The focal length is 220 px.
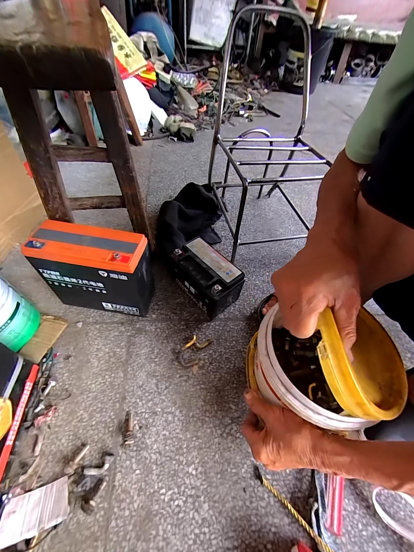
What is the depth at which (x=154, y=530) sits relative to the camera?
11.51 inches

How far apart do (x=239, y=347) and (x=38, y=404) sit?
0.36m

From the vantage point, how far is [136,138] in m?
0.96

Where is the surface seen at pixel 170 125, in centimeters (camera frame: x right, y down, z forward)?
(-16.9, -69.7, 104.2)

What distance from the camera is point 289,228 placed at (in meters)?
0.70

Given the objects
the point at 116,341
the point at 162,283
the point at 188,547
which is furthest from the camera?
the point at 162,283

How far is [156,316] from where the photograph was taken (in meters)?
0.48

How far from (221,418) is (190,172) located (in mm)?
816

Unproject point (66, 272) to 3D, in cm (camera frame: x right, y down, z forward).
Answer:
(-23.8, -0.5, 38.2)

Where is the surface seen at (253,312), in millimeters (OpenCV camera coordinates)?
(104, 82, 503)

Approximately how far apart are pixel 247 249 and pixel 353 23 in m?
2.50

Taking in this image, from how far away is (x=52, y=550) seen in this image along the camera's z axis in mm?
276

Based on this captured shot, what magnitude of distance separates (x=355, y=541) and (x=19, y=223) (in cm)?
80.5

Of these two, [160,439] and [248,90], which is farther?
[248,90]

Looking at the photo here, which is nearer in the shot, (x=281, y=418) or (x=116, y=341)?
(x=281, y=418)

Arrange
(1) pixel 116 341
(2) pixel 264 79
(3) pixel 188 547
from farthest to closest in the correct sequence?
(2) pixel 264 79, (1) pixel 116 341, (3) pixel 188 547

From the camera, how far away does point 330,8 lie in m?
1.63

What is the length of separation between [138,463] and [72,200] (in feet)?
1.46

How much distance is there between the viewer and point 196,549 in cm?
28.5

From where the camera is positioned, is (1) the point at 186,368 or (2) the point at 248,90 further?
(2) the point at 248,90

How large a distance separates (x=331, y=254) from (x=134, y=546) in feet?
1.40

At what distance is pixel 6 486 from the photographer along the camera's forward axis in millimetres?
304

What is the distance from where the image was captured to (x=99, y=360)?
0.42 metres
